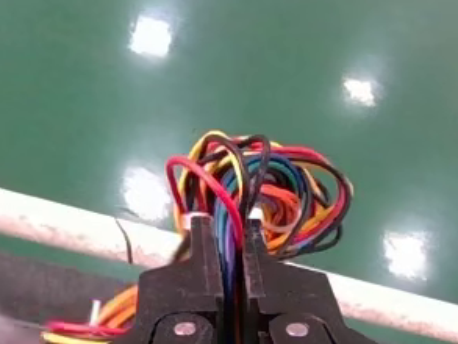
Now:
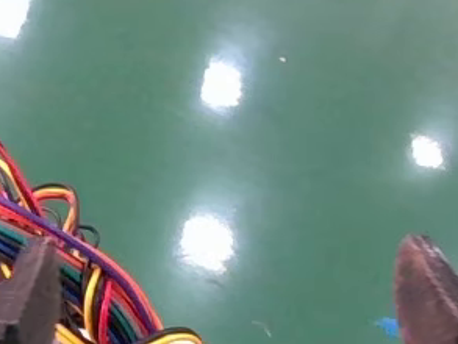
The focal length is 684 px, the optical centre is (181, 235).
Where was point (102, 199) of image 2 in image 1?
[23, 142]
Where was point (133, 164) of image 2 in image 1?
[54, 107]
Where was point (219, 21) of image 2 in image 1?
out of view
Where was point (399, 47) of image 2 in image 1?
out of view
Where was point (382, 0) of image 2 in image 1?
out of view
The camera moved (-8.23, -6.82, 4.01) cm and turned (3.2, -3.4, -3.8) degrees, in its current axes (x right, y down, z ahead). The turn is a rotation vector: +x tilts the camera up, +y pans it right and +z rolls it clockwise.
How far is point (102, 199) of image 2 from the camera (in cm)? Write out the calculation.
In image 1: (23, 142)
Lens distortion: small
Corrected for the turn = (23, 142) rotated by (-3.2, 3.4, 3.8) degrees = (71, 173)
Shift in x = 71 − 102 = -31 px
Pixels from centre = 71 − 181 = -110 px
Depth = (focal length × move right − pixels from centre × move ahead) / shift = (684 × (-8.23) − (-110) × 4.01) / (-31) = (-5629.32 − (-441.1)) / (-31) = -5188.22 / (-31) = 167.4 cm
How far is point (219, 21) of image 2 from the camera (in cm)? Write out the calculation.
In image 1: out of view, so can't triangulate
Estimated depth ≈ 240.5 cm
